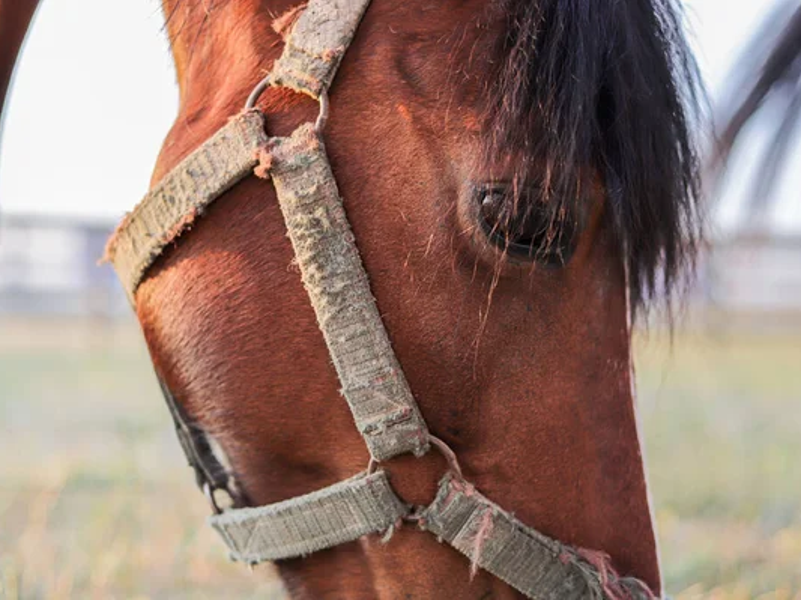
[request] Give the depth of the worn fabric strap at (344, 296) relative to the camera.
A) 1215 mm B) 763 mm
[reply] B
[request] Width across the worn fabric strap at (344, 296), please.
A) 76 mm B) 115 mm C) 33 mm D) 50 mm
[reply] C
[request] What's the real length of the metal halter ring at (439, 448), longest dimension?
A) 49 mm B) 28 mm
[reply] A
[request] What is the longest measurement of the worn fabric strap at (344, 296)?
A) 111 mm B) 322 mm C) 189 mm
[reply] C
[request] Next, the distance between the metal halter ring at (439, 448) and the worn fabric strap at (344, 296).
A) 102 mm B) 201 mm
[reply] A
